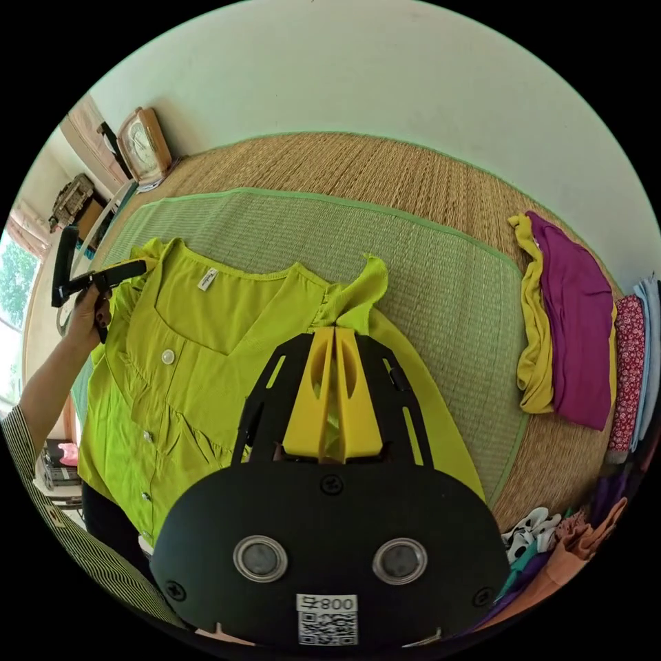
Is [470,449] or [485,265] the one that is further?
[485,265]

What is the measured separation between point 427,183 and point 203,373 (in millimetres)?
380

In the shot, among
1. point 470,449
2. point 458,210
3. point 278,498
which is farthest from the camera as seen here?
point 458,210

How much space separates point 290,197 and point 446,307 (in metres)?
0.238

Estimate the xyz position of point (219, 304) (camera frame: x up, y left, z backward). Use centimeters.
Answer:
(3.5, 12.6, -19.2)

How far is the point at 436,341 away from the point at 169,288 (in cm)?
32.9

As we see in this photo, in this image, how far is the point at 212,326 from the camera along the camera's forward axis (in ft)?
0.611

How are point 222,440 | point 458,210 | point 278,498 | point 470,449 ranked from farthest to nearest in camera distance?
point 458,210
point 222,440
point 470,449
point 278,498

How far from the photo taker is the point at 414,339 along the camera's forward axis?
15.9 cm

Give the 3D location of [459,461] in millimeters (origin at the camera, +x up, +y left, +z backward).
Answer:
(-107, -108, -124)

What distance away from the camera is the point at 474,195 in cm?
19.8

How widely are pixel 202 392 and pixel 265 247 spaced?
0.174 metres

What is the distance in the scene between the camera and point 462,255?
17.1cm

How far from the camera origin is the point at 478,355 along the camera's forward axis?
147 millimetres

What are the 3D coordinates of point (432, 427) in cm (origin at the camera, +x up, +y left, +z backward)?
(-7.4, -8.0, -13.4)

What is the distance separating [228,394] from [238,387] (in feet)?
0.046

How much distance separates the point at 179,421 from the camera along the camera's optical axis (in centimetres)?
16.2

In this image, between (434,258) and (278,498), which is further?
(434,258)

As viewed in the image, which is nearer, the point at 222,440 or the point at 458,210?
the point at 222,440

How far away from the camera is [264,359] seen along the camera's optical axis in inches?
6.65

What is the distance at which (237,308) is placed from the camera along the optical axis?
187mm

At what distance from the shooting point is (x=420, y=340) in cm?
15.8

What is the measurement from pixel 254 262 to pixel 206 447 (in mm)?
207
